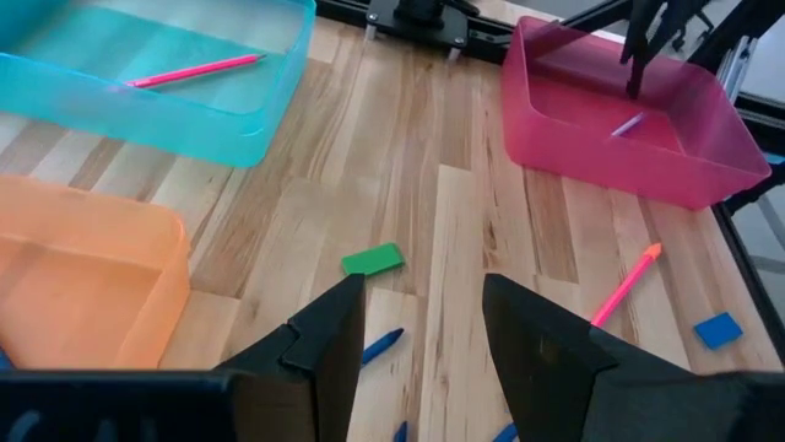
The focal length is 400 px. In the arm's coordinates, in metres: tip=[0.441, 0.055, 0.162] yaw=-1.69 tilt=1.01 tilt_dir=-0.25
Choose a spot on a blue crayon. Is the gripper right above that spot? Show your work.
Blue crayon: pixel (383, 344)
Where the gripper would land: (356, 421)
Error right in the image ≈ 0.014 m
Error up in the image ≈ 0.048 m
Image right, in the arm's axes = (cos(yaw), sin(yaw)) = (cos(-1.69), sin(-1.69)) = (-0.119, -0.993)
Image up, in the arm's axes = (-sin(yaw), cos(yaw)) = (0.993, -0.119)
Move = error right · image right + error up · image up = 0.014 · (-0.119, -0.993) + 0.048 · (0.993, -0.119) = (0.046, -0.020) m
Target = tip + move = (0.441, 0.055) + (0.046, -0.020) = (0.487, 0.035) m
Length of the move = √(0.046² + (-0.020)²) = 0.050 m
Lined up (within 0.02 m)? 0.050 ≥ 0.02, so no
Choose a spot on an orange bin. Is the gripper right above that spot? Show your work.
Orange bin: pixel (93, 247)
Where the gripper would land: (356, 421)
Error right in the image ≈ -0.187 m
Error up in the image ≈ 0.098 m
Image right, in the arm's axes = (cos(yaw), sin(yaw)) = (cos(-1.69), sin(-1.69)) = (-0.119, -0.993)
Image up, in the arm's axes = (-sin(yaw), cos(yaw)) = (0.993, -0.119)
Move = error right · image right + error up · image up = -0.187 · (-0.119, -0.993) + 0.098 · (0.993, -0.119) = (0.120, 0.174) m
Target = tip + move = (0.441, 0.055) + (0.120, 0.174) = (0.561, 0.229) m
Length of the move = √(0.120² + 0.174²) = 0.211 m
Lined up (within 0.02 m)? 0.211 ≥ 0.02, so no
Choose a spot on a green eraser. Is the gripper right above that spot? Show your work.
Green eraser: pixel (380, 258)
Where the gripper would land: (356, 421)
Error right in the image ≈ 0.011 m
Error up in the image ≈ 0.115 m
Image right, in the arm's axes = (cos(yaw), sin(yaw)) = (cos(-1.69), sin(-1.69)) = (-0.119, -0.993)
Image up, in the arm's axes = (-sin(yaw), cos(yaw)) = (0.993, -0.119)
Move = error right · image right + error up · image up = 0.011 · (-0.119, -0.993) + 0.115 · (0.993, -0.119) = (0.113, -0.025) m
Target = tip + move = (0.441, 0.055) + (0.113, -0.025) = (0.554, 0.030) m
Length of the move = √(0.113² + (-0.025)²) = 0.116 m
Lined up (within 0.02 m)? 0.116 ≥ 0.02, so no
